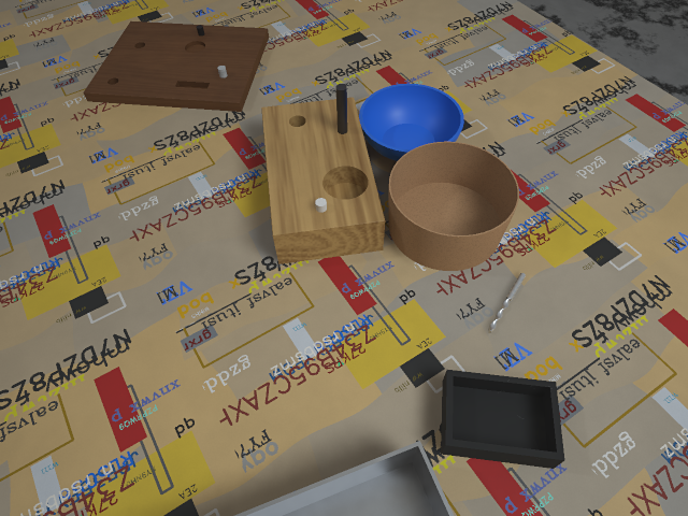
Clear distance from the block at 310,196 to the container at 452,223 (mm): 7
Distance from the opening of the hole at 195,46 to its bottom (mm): 5
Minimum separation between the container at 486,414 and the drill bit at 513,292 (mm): 41
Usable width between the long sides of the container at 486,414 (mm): 41
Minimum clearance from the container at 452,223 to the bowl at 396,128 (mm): 6
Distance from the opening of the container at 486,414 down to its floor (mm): 17
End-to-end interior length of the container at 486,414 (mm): 62
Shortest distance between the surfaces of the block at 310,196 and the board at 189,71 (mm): 52
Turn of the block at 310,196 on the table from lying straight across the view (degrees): 81
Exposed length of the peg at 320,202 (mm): 7
